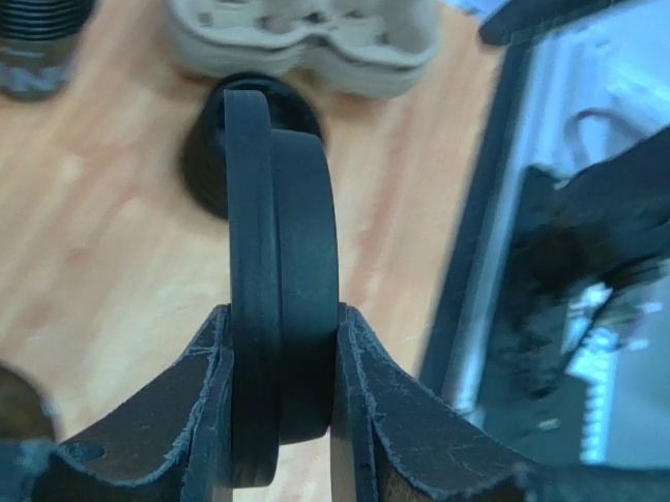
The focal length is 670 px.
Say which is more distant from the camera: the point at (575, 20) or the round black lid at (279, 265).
point at (575, 20)
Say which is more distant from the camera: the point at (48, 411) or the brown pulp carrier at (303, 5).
brown pulp carrier at (303, 5)
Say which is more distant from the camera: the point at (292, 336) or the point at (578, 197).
point at (578, 197)
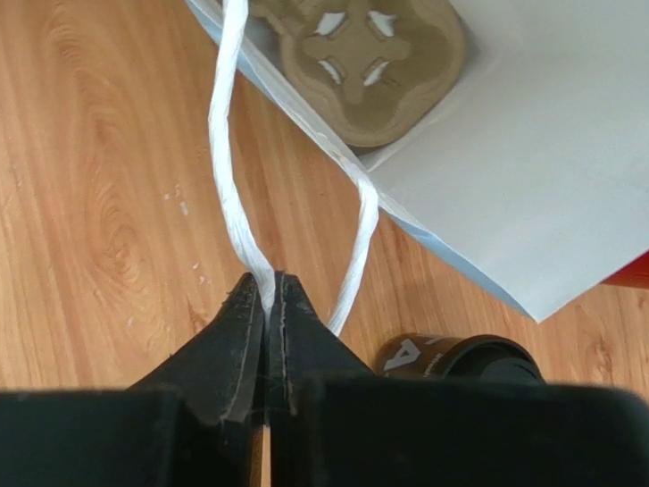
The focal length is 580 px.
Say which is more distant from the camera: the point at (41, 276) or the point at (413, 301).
point at (413, 301)
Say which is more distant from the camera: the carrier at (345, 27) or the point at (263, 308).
carrier at (345, 27)
